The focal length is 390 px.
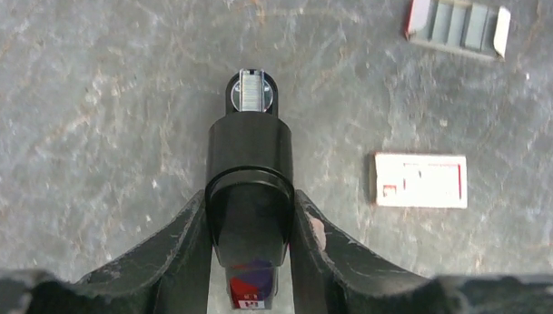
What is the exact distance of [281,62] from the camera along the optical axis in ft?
1.017

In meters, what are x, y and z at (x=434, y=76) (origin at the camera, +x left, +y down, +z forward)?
(-0.125, -0.063, 0.316)

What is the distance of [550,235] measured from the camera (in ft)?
1.015

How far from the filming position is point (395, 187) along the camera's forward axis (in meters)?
0.290

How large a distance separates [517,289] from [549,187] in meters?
0.337

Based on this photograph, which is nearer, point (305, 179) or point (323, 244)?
point (323, 244)

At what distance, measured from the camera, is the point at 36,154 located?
0.955 feet

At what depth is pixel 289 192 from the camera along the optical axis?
0.411 ft

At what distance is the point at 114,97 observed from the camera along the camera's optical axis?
29.9 cm

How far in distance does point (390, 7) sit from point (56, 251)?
0.321 m

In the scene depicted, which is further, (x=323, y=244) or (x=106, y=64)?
(x=106, y=64)

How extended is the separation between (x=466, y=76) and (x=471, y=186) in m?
0.086

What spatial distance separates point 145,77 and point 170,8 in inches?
2.35

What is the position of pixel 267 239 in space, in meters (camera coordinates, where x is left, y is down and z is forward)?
(0.003, 0.027, 0.129)

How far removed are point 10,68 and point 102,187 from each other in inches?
4.75

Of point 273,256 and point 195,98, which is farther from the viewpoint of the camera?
point 195,98

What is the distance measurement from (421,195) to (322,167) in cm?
7.4

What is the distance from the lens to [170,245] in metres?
0.092

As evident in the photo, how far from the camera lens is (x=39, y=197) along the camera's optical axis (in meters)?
0.288

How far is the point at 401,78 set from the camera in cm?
31.4

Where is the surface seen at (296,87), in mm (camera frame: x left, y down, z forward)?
(-15, -54, 309)

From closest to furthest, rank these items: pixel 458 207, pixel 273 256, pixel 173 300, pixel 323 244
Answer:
1. pixel 173 300
2. pixel 323 244
3. pixel 273 256
4. pixel 458 207

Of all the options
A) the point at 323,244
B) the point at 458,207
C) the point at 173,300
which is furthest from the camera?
the point at 458,207
